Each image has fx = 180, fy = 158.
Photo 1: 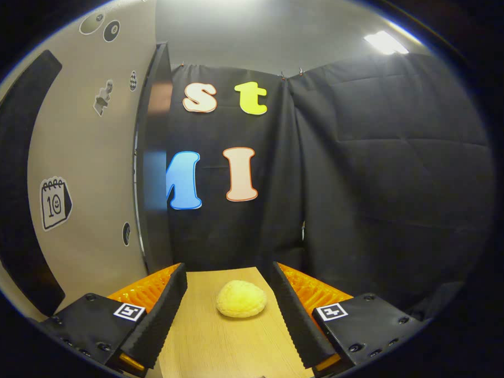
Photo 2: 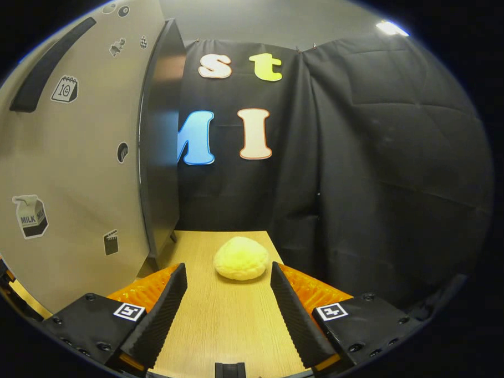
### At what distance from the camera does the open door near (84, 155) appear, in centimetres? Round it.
~14 centimetres

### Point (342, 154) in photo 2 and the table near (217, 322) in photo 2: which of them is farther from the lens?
Point (342, 154) in photo 2

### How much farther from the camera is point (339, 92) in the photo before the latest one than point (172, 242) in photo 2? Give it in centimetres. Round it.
11 centimetres

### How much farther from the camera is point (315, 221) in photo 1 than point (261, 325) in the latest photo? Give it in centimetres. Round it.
52 centimetres

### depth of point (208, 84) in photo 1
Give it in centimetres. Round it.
~80 centimetres

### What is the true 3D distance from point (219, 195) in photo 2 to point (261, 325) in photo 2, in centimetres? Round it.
~58 centimetres

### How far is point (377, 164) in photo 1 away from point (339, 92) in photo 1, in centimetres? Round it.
~46 centimetres

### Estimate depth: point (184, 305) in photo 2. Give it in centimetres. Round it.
~30 centimetres

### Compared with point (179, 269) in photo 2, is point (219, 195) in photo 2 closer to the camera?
No

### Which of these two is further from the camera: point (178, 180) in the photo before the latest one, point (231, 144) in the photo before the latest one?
Point (231, 144) in the photo before the latest one

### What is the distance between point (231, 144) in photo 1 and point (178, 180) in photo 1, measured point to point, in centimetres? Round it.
~31 centimetres

